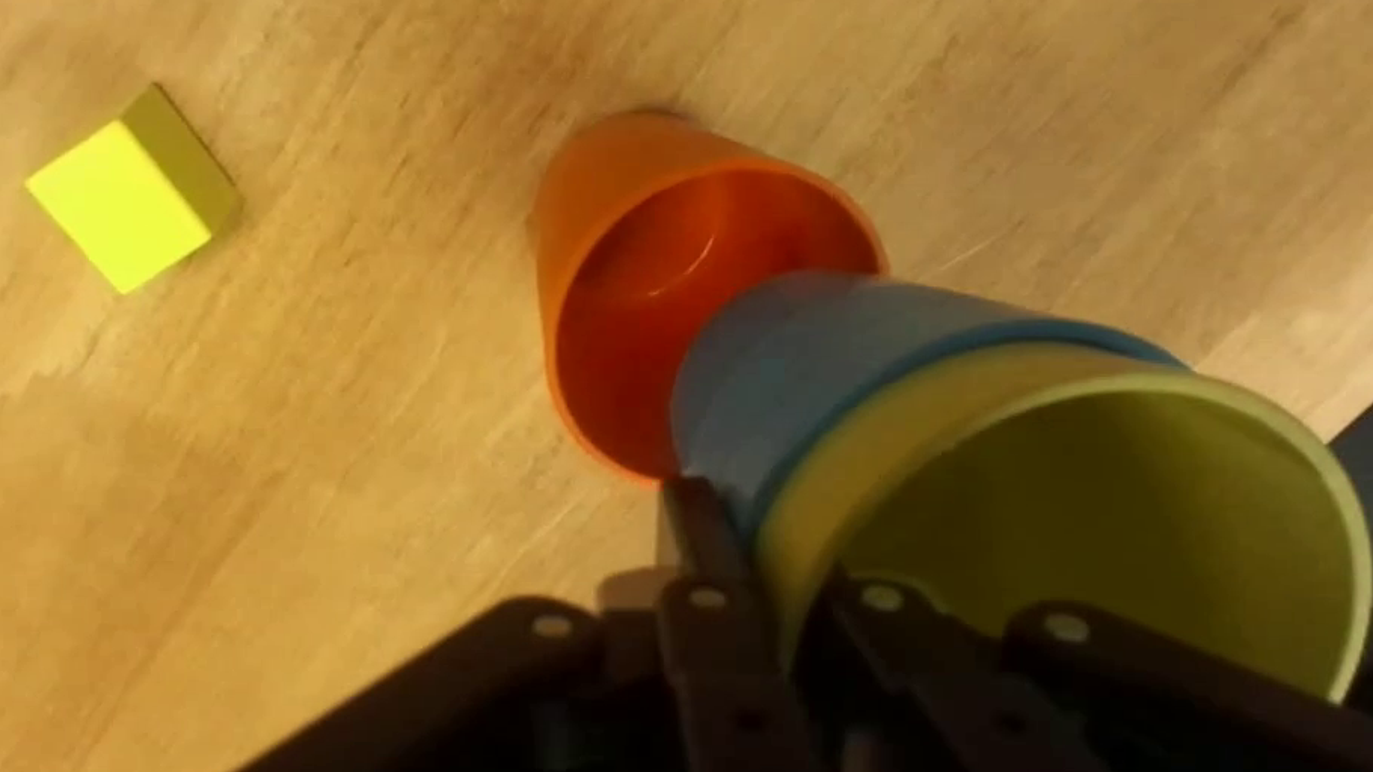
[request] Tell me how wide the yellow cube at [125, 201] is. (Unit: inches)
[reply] 1.6 inches
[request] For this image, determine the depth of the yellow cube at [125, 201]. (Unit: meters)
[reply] 0.260 meters
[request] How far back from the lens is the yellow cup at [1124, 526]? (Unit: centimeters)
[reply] 17.9 centimeters
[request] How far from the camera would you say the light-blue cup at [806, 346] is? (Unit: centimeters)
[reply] 17.1 centimeters
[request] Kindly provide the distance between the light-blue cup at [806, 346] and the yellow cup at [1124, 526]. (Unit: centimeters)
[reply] 6.1 centimeters
